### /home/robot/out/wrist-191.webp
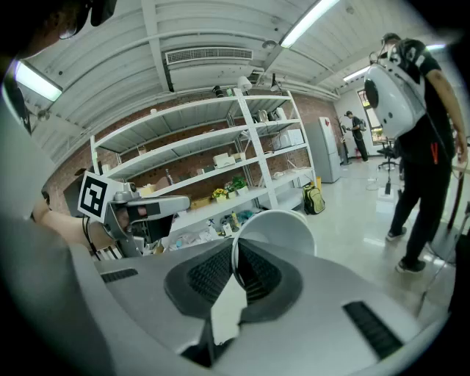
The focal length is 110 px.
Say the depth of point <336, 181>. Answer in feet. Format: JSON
{"value_ft": 6.7}
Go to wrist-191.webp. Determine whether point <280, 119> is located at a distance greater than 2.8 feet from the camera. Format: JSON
{"value": true}
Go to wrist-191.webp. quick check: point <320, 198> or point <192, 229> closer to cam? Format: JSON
{"value": "point <320, 198>"}
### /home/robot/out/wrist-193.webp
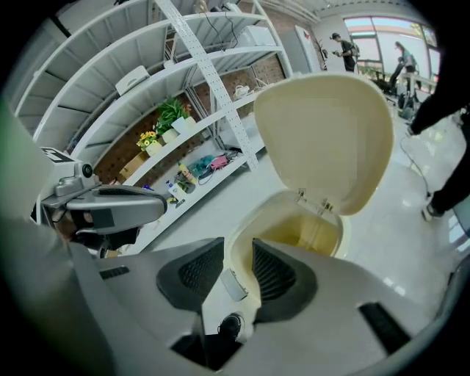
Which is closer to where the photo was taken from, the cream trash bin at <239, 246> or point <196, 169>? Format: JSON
{"value": "cream trash bin at <239, 246>"}
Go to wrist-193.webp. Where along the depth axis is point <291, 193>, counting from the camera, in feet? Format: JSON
{"value_ft": 0.9}
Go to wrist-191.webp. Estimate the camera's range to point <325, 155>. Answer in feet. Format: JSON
{"value_ft": 6.5}
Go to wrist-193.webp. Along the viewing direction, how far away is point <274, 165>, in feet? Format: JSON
{"value_ft": 0.8}
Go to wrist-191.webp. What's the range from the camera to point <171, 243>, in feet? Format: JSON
{"value_ft": 4.7}
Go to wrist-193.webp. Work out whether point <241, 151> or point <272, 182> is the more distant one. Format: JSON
{"value": "point <241, 151>"}
